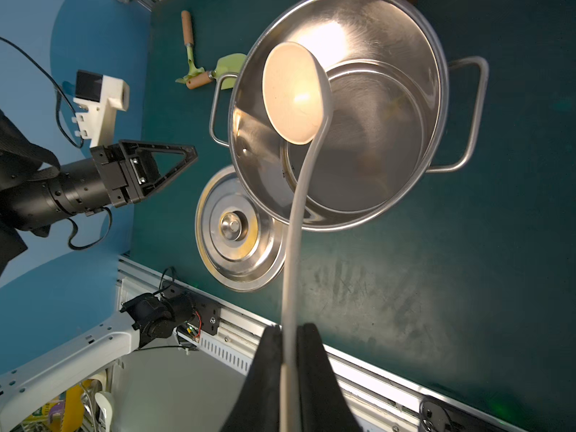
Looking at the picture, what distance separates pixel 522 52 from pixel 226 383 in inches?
29.94

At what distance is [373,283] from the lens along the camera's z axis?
0.420m

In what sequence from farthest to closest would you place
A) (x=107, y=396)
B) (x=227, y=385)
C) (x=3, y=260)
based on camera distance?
(x=107, y=396) → (x=227, y=385) → (x=3, y=260)

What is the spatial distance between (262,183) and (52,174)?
0.785 ft

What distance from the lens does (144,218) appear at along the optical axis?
27.27 inches

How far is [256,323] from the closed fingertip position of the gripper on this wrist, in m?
0.463

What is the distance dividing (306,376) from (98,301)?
88.9 centimetres

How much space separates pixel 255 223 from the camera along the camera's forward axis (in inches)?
20.10

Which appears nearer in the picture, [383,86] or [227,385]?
[383,86]

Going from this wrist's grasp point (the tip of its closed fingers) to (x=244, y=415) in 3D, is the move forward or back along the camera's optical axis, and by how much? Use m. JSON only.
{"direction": "back", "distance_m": 0.039}

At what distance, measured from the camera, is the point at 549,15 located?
316mm

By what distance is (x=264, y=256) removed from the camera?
0.510 meters

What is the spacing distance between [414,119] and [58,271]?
2.886ft

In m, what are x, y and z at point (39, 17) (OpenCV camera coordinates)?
(-0.555, -0.411, 0.509)

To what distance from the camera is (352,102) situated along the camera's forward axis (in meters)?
0.425

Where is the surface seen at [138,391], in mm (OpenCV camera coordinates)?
(-431, 467, 702)

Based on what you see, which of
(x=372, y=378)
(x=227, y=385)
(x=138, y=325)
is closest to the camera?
(x=372, y=378)

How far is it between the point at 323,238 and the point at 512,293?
273mm

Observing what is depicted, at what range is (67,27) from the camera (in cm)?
55.0

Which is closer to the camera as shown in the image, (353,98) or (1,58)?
(353,98)

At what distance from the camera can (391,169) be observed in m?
0.399

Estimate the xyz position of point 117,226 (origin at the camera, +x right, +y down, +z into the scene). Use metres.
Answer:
(-0.508, 0.028, 0.711)

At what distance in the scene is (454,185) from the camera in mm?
367

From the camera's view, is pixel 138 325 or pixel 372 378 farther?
pixel 138 325

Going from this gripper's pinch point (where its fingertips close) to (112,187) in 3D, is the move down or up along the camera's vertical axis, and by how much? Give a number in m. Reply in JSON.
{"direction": "up", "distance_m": 0.076}

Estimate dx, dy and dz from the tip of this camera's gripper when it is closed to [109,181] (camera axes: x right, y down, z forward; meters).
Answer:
(-0.192, -0.082, 0.160)

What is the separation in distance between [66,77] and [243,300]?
66.2 cm
